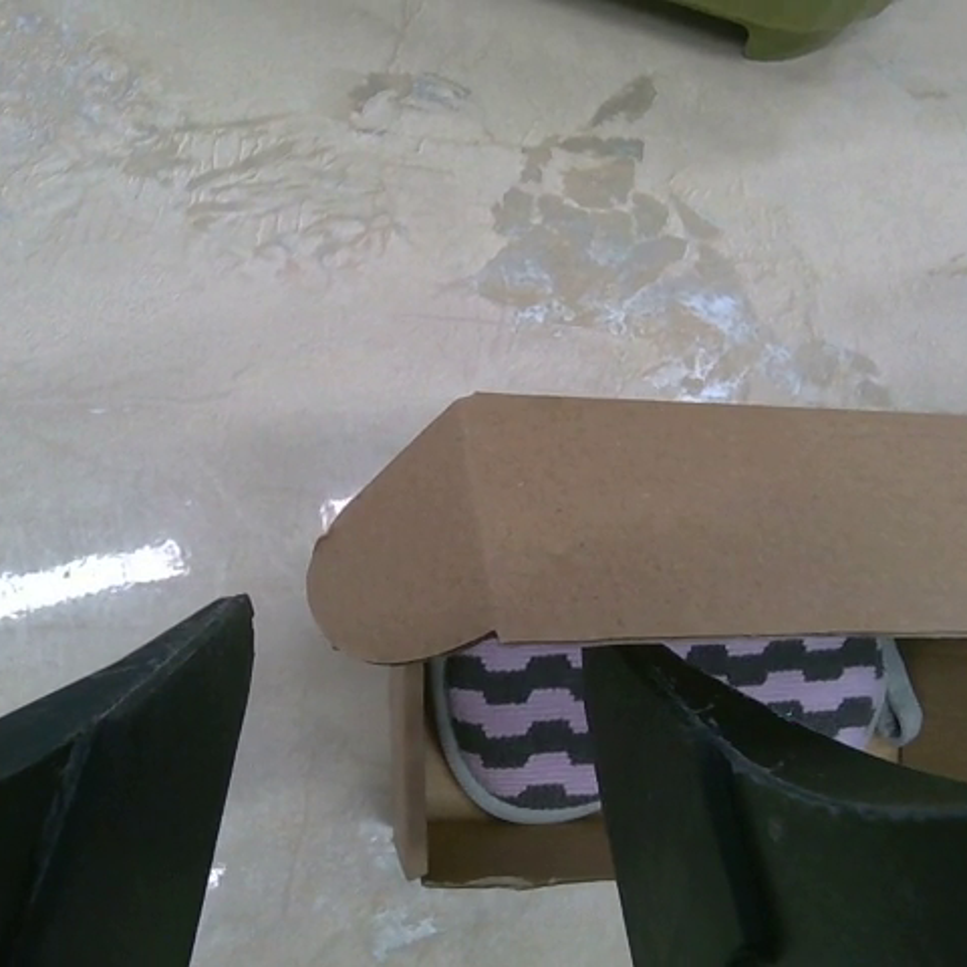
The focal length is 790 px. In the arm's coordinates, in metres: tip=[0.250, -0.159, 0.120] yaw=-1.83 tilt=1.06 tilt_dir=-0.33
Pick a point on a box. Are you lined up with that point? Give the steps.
Box: at (536, 518)
Going straight down, the gripper lands at: (414, 619)
Offset right in the picture ≈ 0.011 m
Offset up in the picture ≈ 0.009 m
Picture right, in the arm's axes = (cos(yaw), sin(yaw)) = (cos(-1.83), sin(-1.83)) = (-0.256, -0.967)
Picture up, in the arm's axes = (-sin(yaw), cos(yaw)) = (0.967, -0.256)
Move = offset right × picture right + offset up × picture up = 0.011 × (-0.256, -0.967) + 0.009 × (0.967, -0.256) = (0.006, -0.013) m
Goal = tip + move = (0.250, -0.159) + (0.006, -0.013) = (0.256, -0.172) m
Length of the move = √(0.006² + (-0.013)²) = 0.014 m
Lined up (within 0.02 m)? 0.014 < 0.02, so yes
